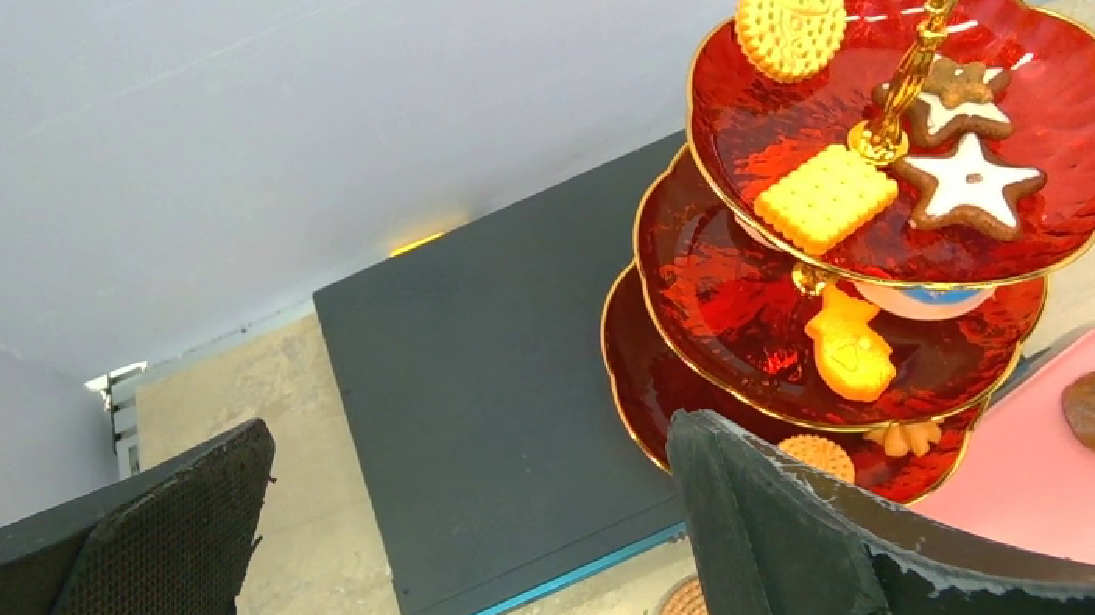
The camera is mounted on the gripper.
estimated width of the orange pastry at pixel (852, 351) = 32 millimetres.
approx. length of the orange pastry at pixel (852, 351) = 63 millimetres.
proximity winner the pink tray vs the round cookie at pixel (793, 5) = The round cookie.
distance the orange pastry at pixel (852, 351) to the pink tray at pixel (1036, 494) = 231 millimetres.
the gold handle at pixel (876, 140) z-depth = 262 millimetres.
